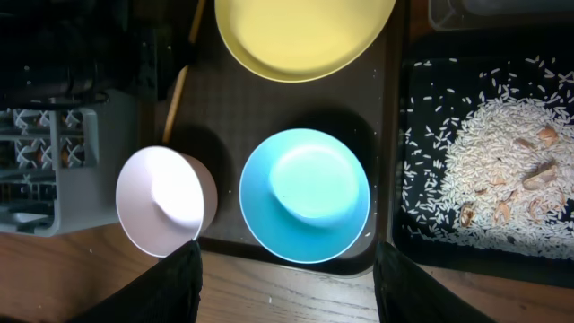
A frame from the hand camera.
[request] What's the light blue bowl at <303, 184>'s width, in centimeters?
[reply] roughly 12.4 centimeters
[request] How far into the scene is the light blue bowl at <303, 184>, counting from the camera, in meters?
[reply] roughly 0.299 meters
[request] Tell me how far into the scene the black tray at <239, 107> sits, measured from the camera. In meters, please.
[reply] roughly 0.325 meters
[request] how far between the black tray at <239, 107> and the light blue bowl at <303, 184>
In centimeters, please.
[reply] roughly 11.2 centimeters
